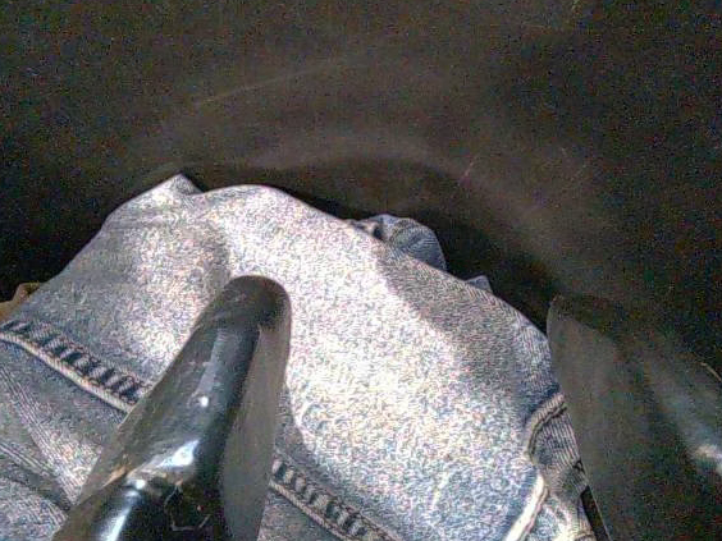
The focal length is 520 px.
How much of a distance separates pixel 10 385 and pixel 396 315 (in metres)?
0.127

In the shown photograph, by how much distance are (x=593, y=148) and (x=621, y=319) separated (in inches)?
2.69

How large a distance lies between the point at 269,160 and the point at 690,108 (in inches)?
5.62

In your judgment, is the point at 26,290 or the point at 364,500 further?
the point at 26,290

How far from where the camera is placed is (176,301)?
0.652 feet

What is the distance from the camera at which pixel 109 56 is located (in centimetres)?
16.9

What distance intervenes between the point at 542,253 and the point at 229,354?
0.421ft

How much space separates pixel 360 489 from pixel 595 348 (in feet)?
0.407

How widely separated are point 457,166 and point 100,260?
15.2cm

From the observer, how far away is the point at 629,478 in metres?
0.073

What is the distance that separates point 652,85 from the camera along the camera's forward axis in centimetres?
11.1

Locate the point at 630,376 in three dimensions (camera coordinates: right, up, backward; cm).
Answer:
(3.7, -1.5, -7.2)

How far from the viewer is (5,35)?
0.159m

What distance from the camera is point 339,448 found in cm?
18.6

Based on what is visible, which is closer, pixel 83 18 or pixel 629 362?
pixel 629 362

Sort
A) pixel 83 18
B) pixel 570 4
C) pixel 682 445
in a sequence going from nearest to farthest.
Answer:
pixel 682 445, pixel 570 4, pixel 83 18

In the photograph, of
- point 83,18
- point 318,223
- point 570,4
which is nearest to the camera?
point 570,4

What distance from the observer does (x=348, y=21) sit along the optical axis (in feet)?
0.463

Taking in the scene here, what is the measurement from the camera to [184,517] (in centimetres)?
5.7

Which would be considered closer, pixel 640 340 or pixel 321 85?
pixel 640 340

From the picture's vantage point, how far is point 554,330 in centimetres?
10.2

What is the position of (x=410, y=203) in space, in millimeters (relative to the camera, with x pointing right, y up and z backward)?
(18, 25, -194)

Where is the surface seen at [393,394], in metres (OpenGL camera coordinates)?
(0.011, -0.042, -0.179)
